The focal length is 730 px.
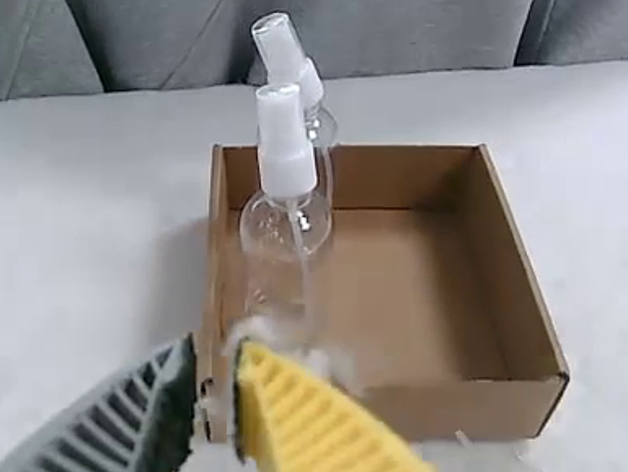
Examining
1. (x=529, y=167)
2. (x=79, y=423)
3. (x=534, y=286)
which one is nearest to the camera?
(x=79, y=423)

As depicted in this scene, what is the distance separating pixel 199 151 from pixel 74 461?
1.464ft

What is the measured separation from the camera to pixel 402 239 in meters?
0.486

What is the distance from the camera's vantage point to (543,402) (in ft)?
1.212

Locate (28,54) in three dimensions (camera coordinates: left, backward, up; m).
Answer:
(0.235, -0.588, 0.149)

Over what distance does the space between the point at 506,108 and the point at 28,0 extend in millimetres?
378

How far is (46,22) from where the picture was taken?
0.575 m

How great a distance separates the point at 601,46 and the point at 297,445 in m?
0.598

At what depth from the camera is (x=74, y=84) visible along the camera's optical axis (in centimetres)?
60.3

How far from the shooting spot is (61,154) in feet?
1.710

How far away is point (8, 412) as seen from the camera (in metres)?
0.381

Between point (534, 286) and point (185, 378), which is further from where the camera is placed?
point (534, 286)

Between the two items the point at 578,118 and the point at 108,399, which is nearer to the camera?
the point at 108,399

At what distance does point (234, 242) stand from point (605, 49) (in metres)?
0.365

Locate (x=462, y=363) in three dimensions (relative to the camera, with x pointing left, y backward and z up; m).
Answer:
(-0.082, -0.424, -0.071)

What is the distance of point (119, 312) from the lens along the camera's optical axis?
0.427 metres

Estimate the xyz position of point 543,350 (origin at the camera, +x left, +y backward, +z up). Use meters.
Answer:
(-0.112, -0.376, -0.056)

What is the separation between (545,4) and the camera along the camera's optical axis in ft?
2.063

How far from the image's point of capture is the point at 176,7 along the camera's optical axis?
0.574 meters

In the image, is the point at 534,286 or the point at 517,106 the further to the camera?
the point at 517,106

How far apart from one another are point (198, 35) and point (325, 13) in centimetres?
10.6

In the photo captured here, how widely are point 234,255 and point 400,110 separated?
0.191 meters

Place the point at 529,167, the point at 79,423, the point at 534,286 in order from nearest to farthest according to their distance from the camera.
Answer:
the point at 79,423
the point at 534,286
the point at 529,167
